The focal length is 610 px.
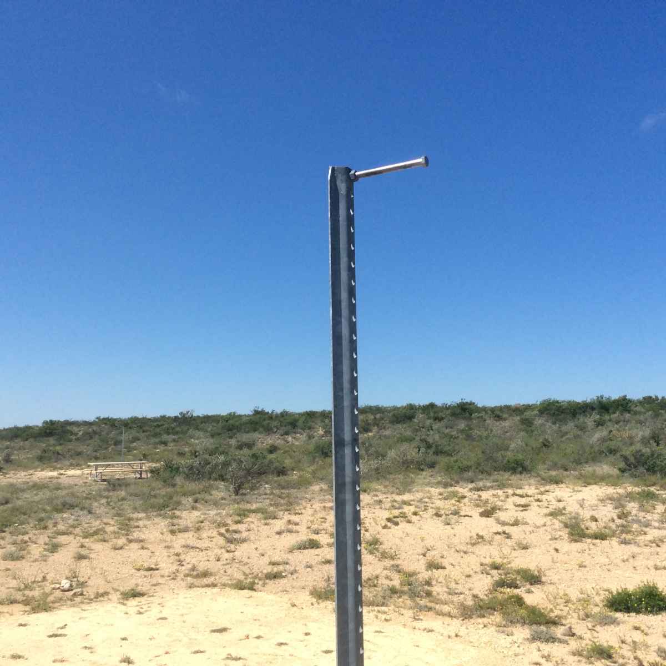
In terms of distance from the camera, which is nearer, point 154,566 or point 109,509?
point 154,566

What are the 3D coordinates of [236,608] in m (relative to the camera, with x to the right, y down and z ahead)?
(-1.25, 3.57, 7.91)

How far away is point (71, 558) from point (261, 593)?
4245mm

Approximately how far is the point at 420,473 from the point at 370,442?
267 inches

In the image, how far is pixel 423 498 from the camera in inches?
643

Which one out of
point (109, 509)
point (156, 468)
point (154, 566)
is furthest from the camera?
point (156, 468)

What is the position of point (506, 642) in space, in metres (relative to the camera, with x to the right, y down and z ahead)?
(1.86, 3.32, 6.52)

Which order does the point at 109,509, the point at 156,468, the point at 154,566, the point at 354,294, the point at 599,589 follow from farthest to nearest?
1. the point at 156,468
2. the point at 109,509
3. the point at 154,566
4. the point at 599,589
5. the point at 354,294

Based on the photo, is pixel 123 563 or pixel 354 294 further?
pixel 123 563

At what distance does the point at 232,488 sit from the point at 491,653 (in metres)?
13.0

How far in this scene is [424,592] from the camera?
8.50 meters

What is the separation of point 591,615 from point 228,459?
15.4 metres

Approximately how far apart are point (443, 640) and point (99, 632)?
3841mm

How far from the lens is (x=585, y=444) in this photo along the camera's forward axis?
23766 millimetres

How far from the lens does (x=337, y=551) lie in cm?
227

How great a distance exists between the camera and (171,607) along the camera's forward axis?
26.1 feet

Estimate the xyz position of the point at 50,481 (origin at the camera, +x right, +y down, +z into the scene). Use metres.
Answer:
(-10.26, 5.39, 22.12)

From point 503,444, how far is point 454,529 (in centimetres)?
1281

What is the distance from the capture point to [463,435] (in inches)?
1147

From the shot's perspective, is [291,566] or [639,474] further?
[639,474]

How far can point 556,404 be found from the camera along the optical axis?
125ft

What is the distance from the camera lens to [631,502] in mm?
14578

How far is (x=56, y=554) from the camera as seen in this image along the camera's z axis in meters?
11.2
